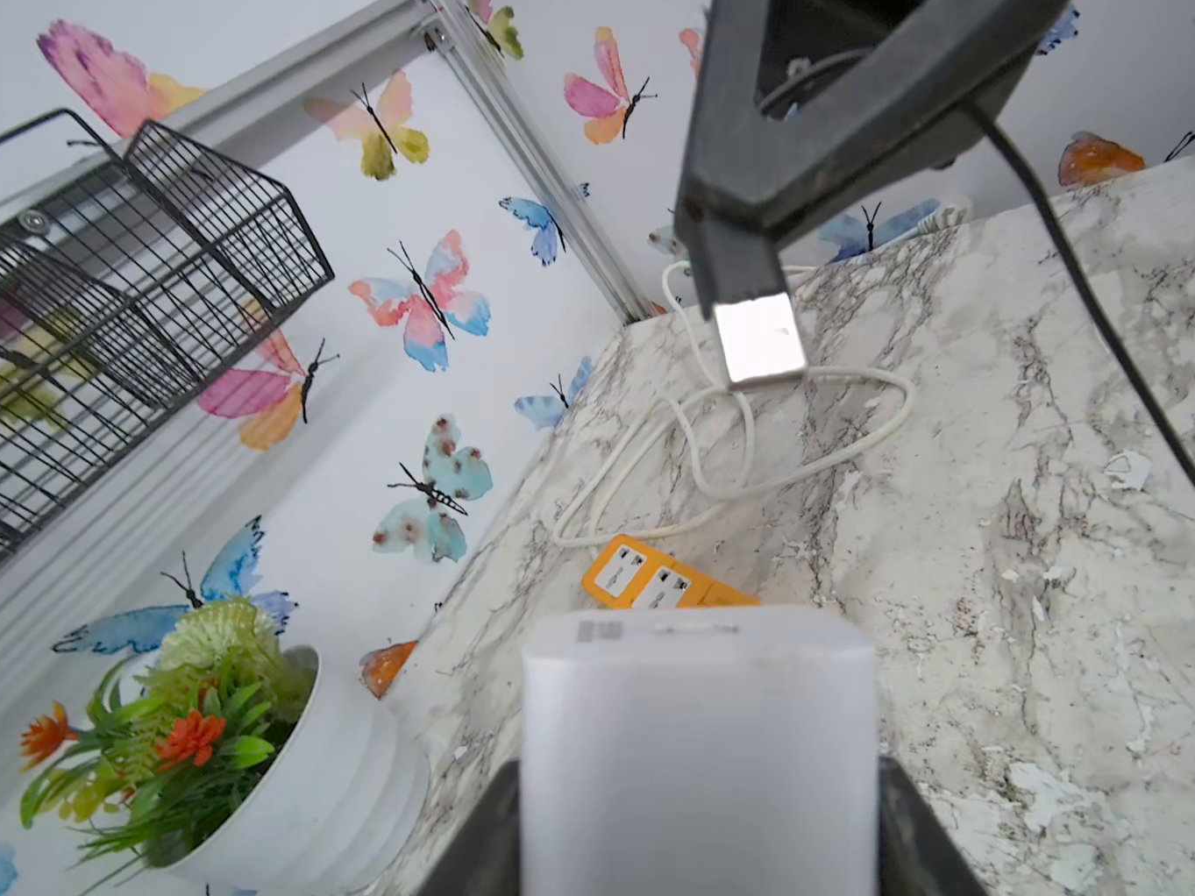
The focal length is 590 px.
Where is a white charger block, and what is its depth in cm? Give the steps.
Location: (696, 771)
Edges: (520, 785), (877, 785)
Size in pixels = 877 - 520 = 357 px
Actual size: about 4.1 cm
Depth = focal length * actual size / size in pixels = 590 * 4.1 / 357 = 6.8 cm
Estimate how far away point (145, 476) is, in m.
0.441
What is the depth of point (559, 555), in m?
0.518
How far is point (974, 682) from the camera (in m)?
0.281
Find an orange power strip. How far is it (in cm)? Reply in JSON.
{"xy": [637, 577], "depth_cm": 39.9}
